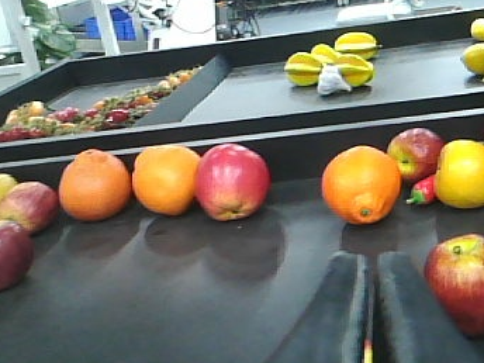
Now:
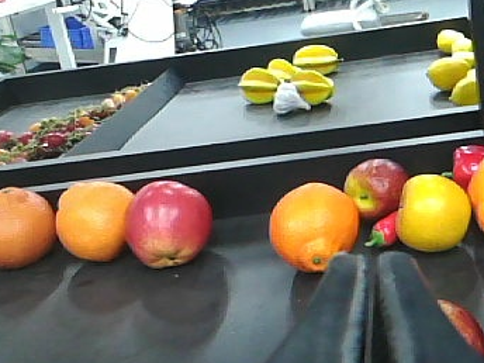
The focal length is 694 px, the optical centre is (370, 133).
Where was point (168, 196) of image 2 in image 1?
[232, 157]
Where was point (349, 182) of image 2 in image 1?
[392, 147]
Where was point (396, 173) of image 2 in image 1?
[433, 141]
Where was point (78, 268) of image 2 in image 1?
[151, 220]
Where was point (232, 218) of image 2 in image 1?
[285, 182]
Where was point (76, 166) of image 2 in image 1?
[143, 135]
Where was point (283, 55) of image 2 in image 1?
[325, 41]
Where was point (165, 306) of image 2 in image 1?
[231, 250]
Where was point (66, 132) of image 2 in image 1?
[129, 109]
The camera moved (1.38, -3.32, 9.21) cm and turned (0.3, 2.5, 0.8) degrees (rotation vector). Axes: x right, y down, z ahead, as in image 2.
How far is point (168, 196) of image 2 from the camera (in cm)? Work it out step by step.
In image 1: (232, 157)
Lens distortion: small
Corrected for the turn = (232, 157) rotated by (-0.3, -2.5, -0.8) degrees = (201, 163)
Shift in x = 201 - 168 = 33 px
Pixels from centre = 201 - 370 = -169 px
Depth = (focal length * move right - pixels from centre * move ahead) / shift = (694 * 1.38 - (-169) * 9.21) / 33 = (957.72 - (-1556.49)) / 33 = 2514.21 / 33 = 76.2 cm
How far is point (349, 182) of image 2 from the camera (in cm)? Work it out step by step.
In image 1: (392, 147)
Lens distortion: small
Corrected for the turn = (392, 147) rotated by (-0.3, -2.5, -0.8) degrees = (362, 151)
Shift in y = 151 - 182 = -31 px
Pixels from centre = 151 - 133 = 18 px
Depth = (focal length * move down - pixels from centre * move ahead) / shift = (694 * (-3.32) - 18 * 9.21) / (-31) = (-2304.08 - 165.78) / (-31) = -2469.86 / (-31) = 79.7 cm
